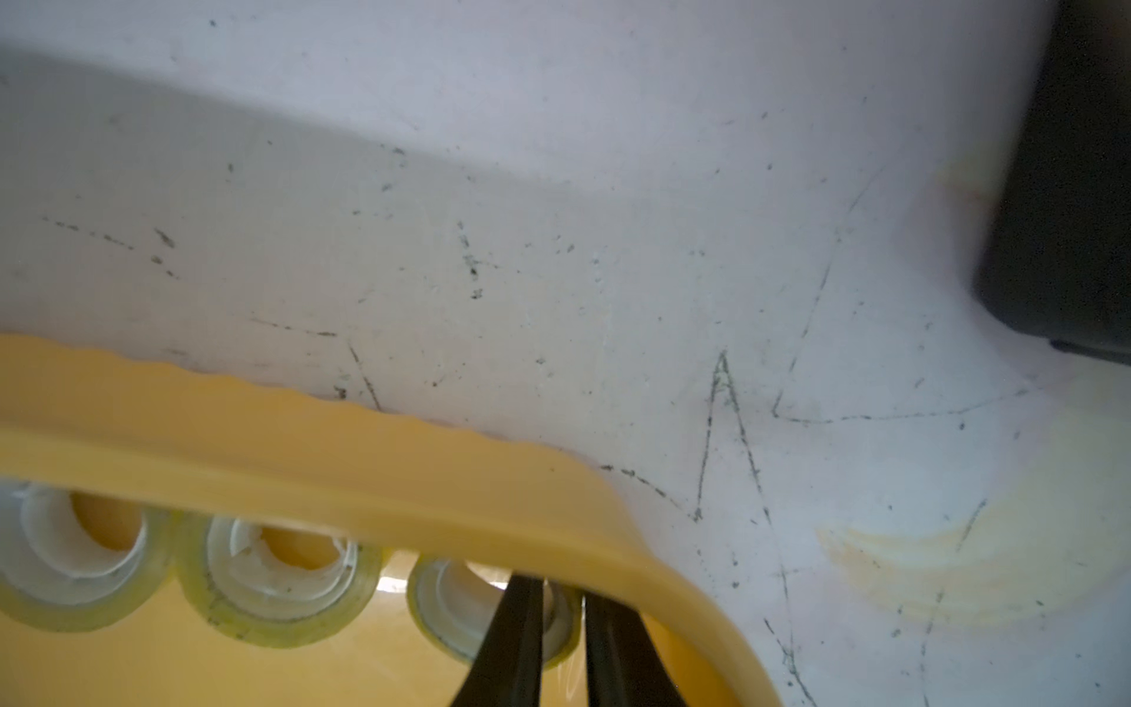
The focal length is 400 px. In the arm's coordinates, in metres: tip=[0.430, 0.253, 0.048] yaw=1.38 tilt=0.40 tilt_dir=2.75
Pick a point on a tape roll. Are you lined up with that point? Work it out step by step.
Tape roll: pixel (268, 602)
Spot straight below the gripper: (554, 517)
Gap right in the image ≈ -0.073 m
Gap up in the image ≈ -0.011 m
Image right, in the arm's axes = (cos(yaw), sin(yaw)) = (cos(1.38), sin(1.38)) = (0.190, 0.982)
Image up, in the arm's axes = (-sin(yaw), cos(yaw)) = (-0.982, 0.190)
Move = gap right × image right + gap up × image up = -0.073 × (0.190, 0.982) + (-0.011) × (-0.982, 0.190) = (-0.003, -0.074) m
New position = tip + move = (0.430, 0.253) + (-0.003, -0.074) = (0.427, 0.179) m
Length of the move = √((-0.003)² + (-0.074)²) = 0.074 m
Lined up (within 0.02 m)? 0.074 ≥ 0.02, so no
